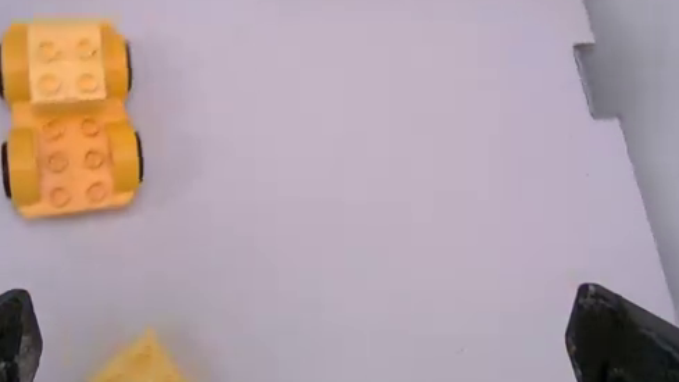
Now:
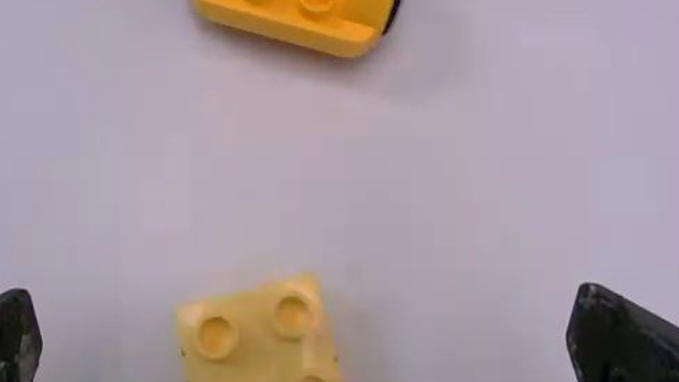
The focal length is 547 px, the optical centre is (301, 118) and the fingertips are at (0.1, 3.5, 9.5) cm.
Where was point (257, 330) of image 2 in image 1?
[131, 374]
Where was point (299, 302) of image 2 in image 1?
[145, 354]
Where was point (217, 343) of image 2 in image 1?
out of view
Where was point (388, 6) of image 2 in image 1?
[137, 173]
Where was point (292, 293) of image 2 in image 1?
[142, 349]
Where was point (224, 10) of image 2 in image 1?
[44, 215]
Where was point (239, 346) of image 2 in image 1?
out of view
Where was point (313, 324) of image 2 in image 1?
[156, 360]
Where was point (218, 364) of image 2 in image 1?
out of view
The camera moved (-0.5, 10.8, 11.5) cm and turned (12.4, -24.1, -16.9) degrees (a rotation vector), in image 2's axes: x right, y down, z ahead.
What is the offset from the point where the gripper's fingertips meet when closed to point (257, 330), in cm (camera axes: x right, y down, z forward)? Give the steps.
In image 1: (131, 374)
Lens distortion: small
Corrected for the turn = (131, 374) rotated by (-12.4, 24.1, 16.9) degrees = (270, 478)
Parallax in y = 478 - 330 = 148 px
Pixels from centre = 478 - 118 = 360 px
Depth = (focal length × move down - pixels from centre × move ahead) / parallax = (547 × 10.8 - 360 × 11.5) / 148 = (5907.6 - 4140) / 148 = 1767.6 / 148 = 11.9 cm
Right of the camera = (x - centre x) × depth / focal length = (257 - 301) × 11.9 / 547 = -1.0 cm
Down from the camera = (y - centre y) × depth / focal length = (330 - 118) × 11.9 / 547 = 4.6 cm
Offset = (right, down, depth) - fingertips = (-1.0, 4.6, 11.9) - (0.1, 3.5, 9.5) = (-1.1, 1.1, 2.4) cm
Between the fingers? no
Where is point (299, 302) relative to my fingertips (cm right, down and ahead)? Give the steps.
In image 1: (145, 354)
Lens distortion: small
Corrected for the turn = (145, 354) rotated by (-12.4, 24.1, 16.9) degrees = (289, 464)
Parallax in y = 464 - 302 = 162 px
Pixels from centre = 464 - 118 = 346 px
Depth = (focal length × move down - pixels from centre × move ahead) / parallax = (547 × 10.8 - 346 × 11.5) / 162 = (5907.6 - 3979) / 162 = 1928.6 / 162 = 11.9 cm
Right of the camera = (x - centre x) × depth / focal length = (299 - 301) × 11.9 / 547 = 0.0 cm
Down from the camera = (y - centre y) × depth / focal length = (302 - 118) × 11.9 / 547 = 4.0 cm
Offset = (right, down, depth) - fingertips = (0.0, 4.0, 11.9) - (0.1, 3.5, 9.5) = (-0.1, 0.5, 2.4) cm
Between the fingers? no
